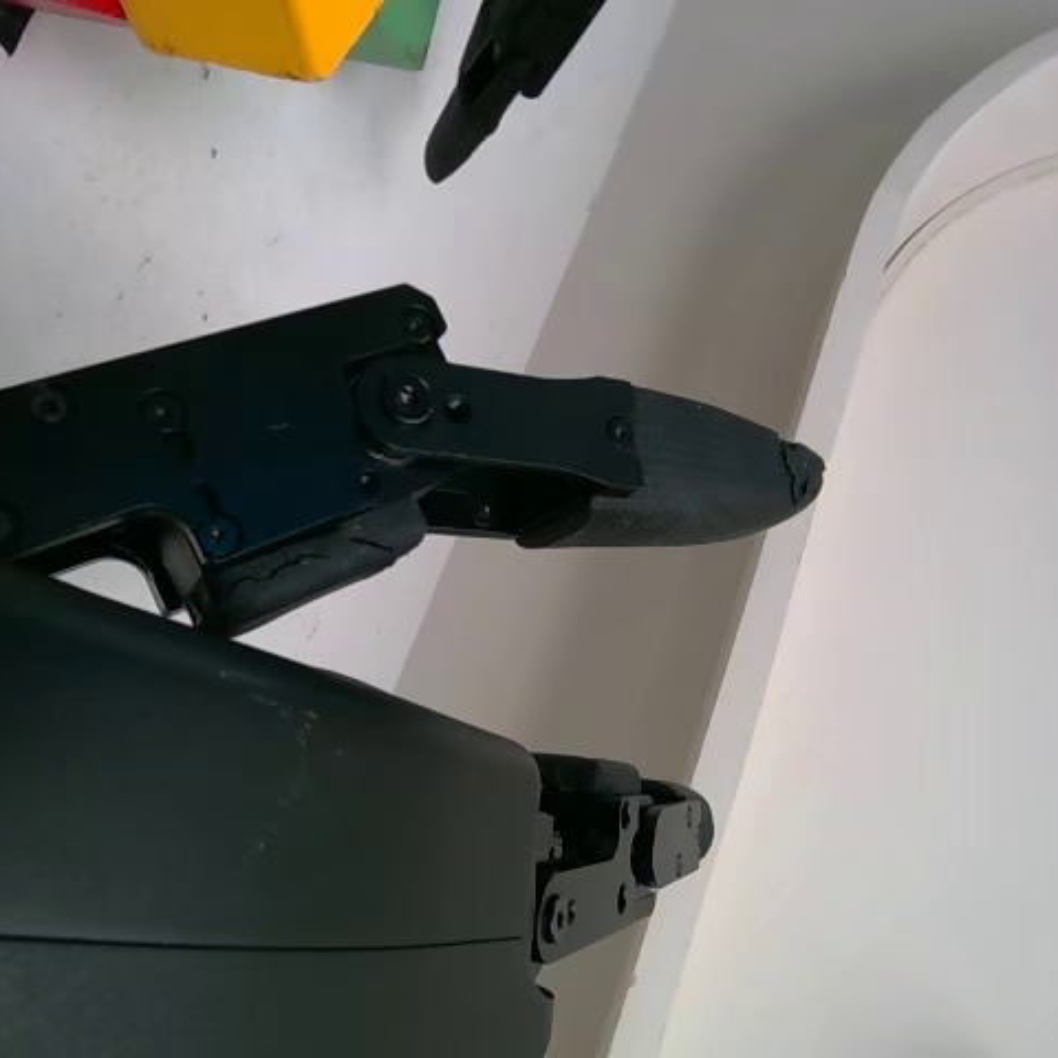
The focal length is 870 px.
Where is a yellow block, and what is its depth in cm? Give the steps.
Position in the image: (245, 34)
Opposite edges: (139, 40), (358, 40)
Size in pixels = 358 − 139 = 219 px
Real size ≈ 4.8 cm
Distance = focal length × real size ÷ size in pixels = 870 × 4.8 ÷ 219 = 19.1 cm
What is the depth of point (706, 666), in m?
0.62
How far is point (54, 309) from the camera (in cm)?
24.6
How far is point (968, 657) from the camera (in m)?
0.67
